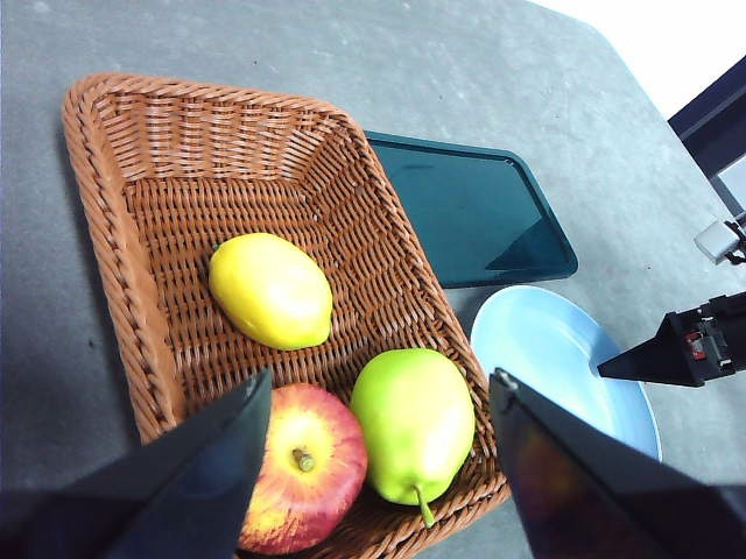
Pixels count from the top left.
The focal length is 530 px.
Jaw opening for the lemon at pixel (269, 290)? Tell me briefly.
Close to 56 mm.
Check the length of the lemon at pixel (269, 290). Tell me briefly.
Approximately 81 mm.
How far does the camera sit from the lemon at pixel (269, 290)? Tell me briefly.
About 285 mm.
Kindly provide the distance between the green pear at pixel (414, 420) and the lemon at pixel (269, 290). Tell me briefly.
102 mm or so.
